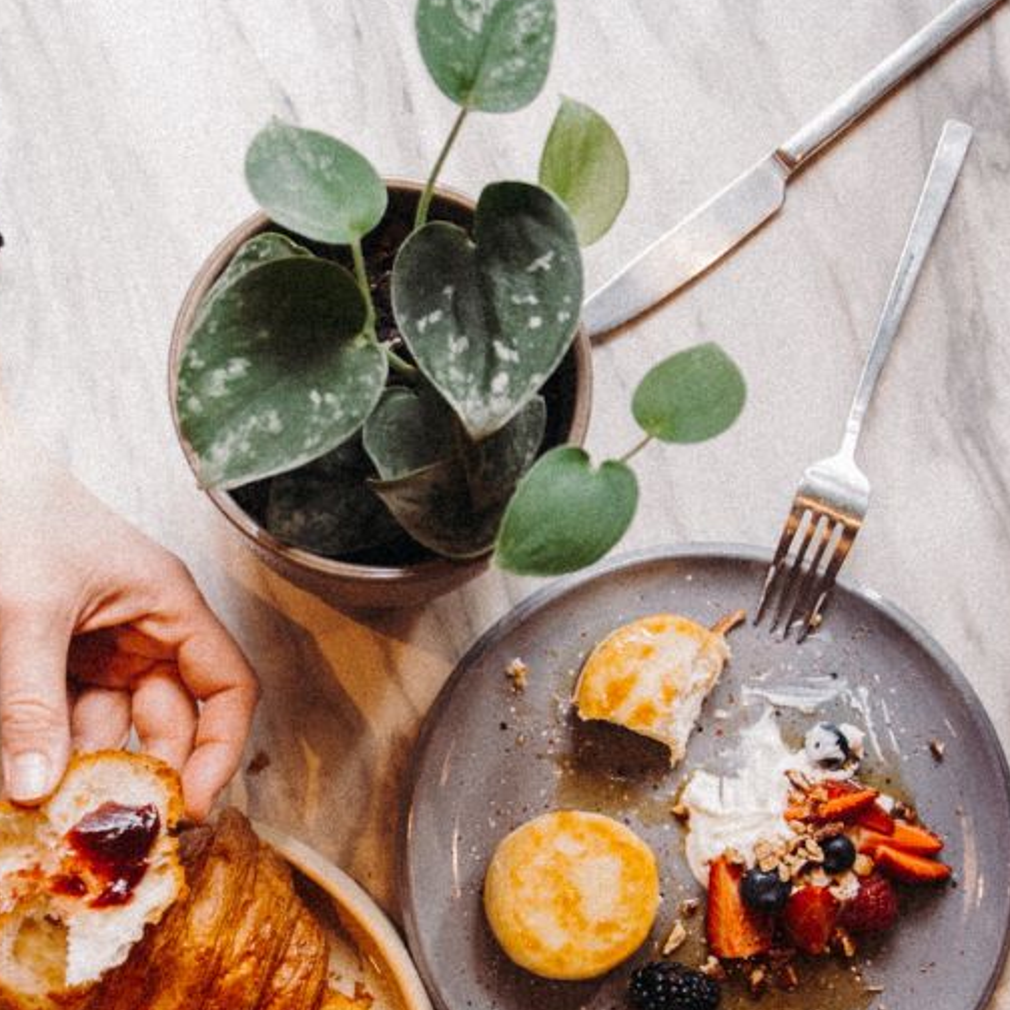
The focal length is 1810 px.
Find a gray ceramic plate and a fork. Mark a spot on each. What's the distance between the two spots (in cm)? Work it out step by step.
Gray ceramic plate: pixel (602, 770), depth ≈ 66.8 cm
Fork: pixel (842, 475), depth ≈ 66.6 cm
Difference across the image ≈ 13.9 cm
Depth difference = 66.8 - 66.6 = 0.2 cm
Total distance = sqrt(difference across the image^2 + depth difference^2) = sqrt(13.9^2 + 0.2^2) = 13.9 cm
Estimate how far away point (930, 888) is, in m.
0.656
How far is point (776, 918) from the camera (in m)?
0.655
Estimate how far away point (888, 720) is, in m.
0.664
